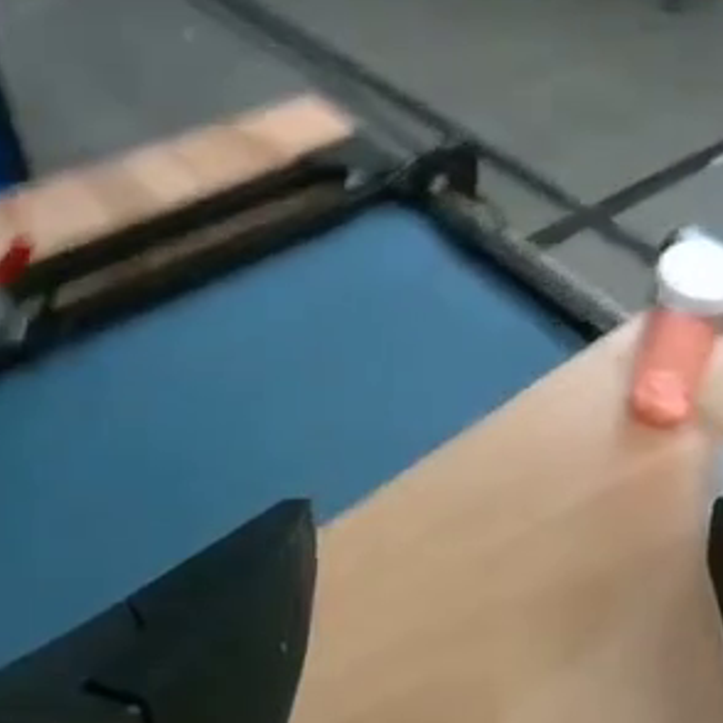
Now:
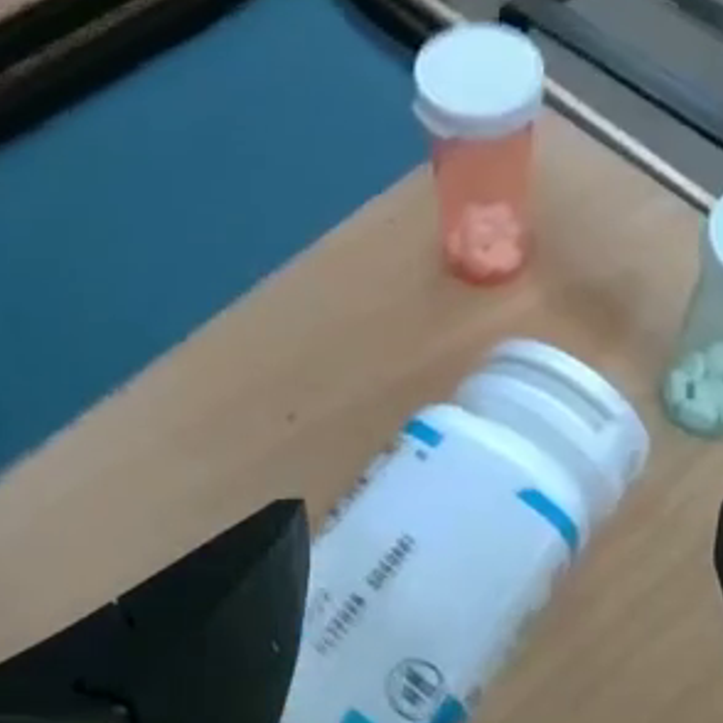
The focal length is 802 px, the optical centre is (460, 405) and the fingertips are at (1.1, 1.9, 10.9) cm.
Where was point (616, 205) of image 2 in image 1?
out of view
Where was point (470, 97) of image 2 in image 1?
[698, 287]
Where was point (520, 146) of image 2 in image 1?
[715, 326]
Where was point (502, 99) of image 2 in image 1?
[721, 291]
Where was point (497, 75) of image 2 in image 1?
[718, 274]
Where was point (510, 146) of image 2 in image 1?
[710, 325]
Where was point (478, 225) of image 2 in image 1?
[656, 384]
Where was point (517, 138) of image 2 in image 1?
[716, 320]
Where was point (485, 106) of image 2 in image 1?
[708, 294]
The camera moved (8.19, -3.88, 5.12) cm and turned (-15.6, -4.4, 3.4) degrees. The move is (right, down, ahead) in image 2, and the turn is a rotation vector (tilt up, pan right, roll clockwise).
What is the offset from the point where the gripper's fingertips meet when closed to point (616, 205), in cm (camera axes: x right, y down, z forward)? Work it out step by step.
In image 1: out of view, so can't triangulate
Estimated depth ~ 22.2 cm
Right of the camera = (x - centre x) * depth / focal length = (616 - 460) * 22.2 / 802 = 4.3 cm
Down from the camera = (y - centre y) * depth / focal length = (205 - 405) * 22.2 / 802 = -5.5 cm
From the fingertips = (right, down, depth) - fingertips = (4.3, -5.5, 22.2) - (1.1, 1.9, 10.9) = (3.2, -7.4, 11.3) cm
If I closed now, would that point be between the fingertips? no
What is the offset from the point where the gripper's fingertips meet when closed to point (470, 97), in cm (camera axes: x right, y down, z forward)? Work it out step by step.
In image 1: (698, 287)
Lens distortion: small
With the camera's turn undone = (698, 287) rotated by (15.6, 4.4, -3.4) degrees = (776, 23)
Shift in x = 776 - 470 = 306 px
Pixels from centre = 776 - 460 = 316 px
Depth = (focal length * move right - pixels from centre * move ahead) / shift = (802 * 8.19 - 316 * 5.12) / 306 = (6568.38 - 1617.92) / 306 = 4950.46 / 306 = 16.2 cm
Right of the camera = (x - centre x) * depth / focal length = (470 - 460) * 16.2 / 802 = 0.2 cm
Down from the camera = (y - centre y) * depth / focal length = (97 - 405) * 16.2 / 802 = -6.2 cm
From the fingertips = (right, down, depth) - fingertips = (0.2, -6.2, 16.2) - (1.1, 1.9, 10.9) = (-0.9, -8.1, 5.3) cm
If I closed now, would that point be between the fingertips? no
